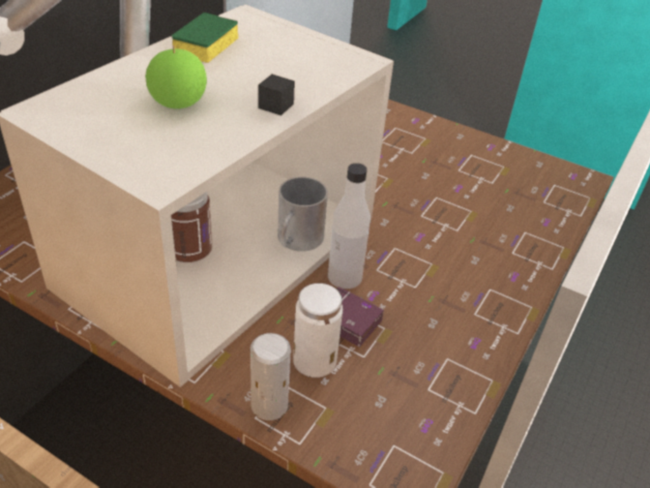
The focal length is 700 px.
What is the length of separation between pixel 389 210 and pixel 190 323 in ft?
1.564

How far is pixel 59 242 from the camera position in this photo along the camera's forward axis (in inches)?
40.28

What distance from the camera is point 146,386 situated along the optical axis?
72.32 inches

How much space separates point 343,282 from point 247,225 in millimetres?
223

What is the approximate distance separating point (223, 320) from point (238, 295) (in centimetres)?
6.0

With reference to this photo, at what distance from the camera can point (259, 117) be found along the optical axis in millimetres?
966

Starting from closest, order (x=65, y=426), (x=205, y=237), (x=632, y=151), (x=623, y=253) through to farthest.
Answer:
1. (x=632, y=151)
2. (x=205, y=237)
3. (x=65, y=426)
4. (x=623, y=253)

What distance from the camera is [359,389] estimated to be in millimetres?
1041

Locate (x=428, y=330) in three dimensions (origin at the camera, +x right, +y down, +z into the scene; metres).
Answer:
(0.169, 0.141, 1.139)

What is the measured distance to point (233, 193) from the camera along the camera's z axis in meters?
1.351

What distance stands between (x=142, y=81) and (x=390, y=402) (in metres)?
0.597

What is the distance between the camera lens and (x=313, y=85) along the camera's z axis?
1.043 metres

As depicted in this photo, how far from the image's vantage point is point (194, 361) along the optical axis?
1.038 meters

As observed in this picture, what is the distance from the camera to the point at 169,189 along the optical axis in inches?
32.79

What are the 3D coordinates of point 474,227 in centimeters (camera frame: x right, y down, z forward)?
(28.7, -3.3, 134.6)

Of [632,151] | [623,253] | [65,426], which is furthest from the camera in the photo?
[623,253]

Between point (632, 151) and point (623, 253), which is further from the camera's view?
point (623, 253)

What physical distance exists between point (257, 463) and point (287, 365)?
2.816 ft

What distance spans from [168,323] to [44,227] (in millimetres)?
261

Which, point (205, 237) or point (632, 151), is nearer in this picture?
point (632, 151)

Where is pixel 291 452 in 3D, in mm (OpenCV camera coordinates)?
(-46, 286, 954)

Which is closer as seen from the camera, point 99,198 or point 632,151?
point 632,151

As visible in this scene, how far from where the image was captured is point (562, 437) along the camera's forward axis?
1.809 metres
